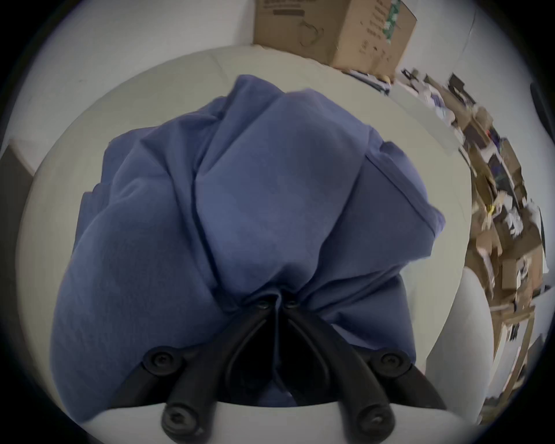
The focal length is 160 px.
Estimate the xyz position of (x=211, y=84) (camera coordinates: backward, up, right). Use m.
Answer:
(-0.204, 0.241, -0.115)

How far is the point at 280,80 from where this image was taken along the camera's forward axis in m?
0.230

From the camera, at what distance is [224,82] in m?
0.210

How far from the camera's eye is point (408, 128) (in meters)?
0.247

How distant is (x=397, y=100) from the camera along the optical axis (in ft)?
1.074

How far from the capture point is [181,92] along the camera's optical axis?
0.627 feet

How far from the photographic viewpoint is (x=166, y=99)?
0.593ft

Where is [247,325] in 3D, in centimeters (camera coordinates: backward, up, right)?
(-6.8, -4.9, -1.4)

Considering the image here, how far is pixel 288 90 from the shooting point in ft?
0.693

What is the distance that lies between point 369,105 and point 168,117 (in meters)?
0.359

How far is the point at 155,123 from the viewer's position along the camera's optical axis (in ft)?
0.498

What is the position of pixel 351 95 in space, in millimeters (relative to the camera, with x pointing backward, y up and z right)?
(-252, 266, 155)

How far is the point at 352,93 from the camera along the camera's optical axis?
260 mm
